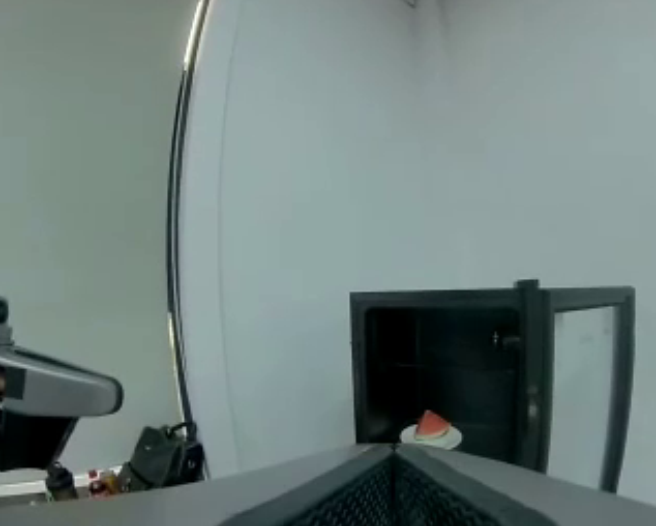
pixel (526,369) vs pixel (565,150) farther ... Pixel (565,150)
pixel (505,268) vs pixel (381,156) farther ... Pixel (381,156)
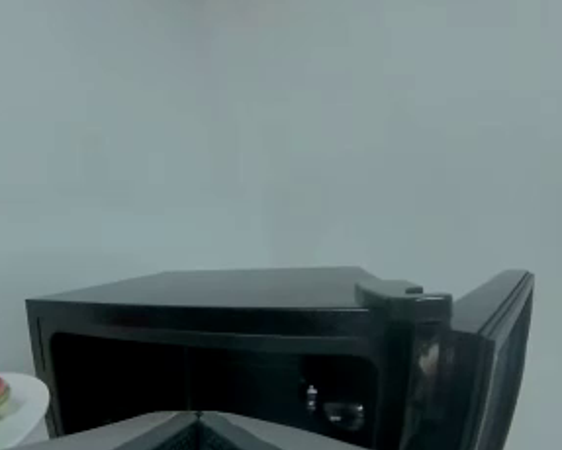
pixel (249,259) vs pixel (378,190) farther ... Pixel (249,259)
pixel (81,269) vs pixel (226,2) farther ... Pixel (226,2)
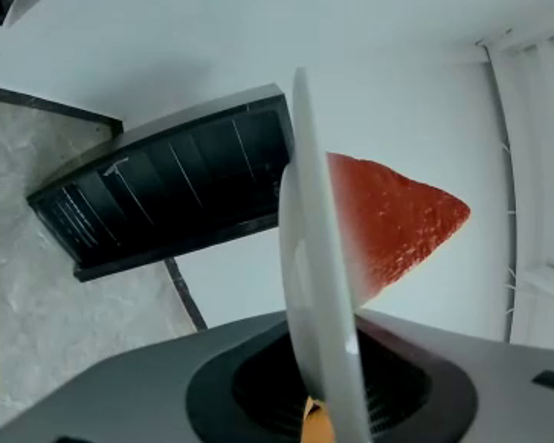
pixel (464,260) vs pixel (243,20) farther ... Pixel (464,260)
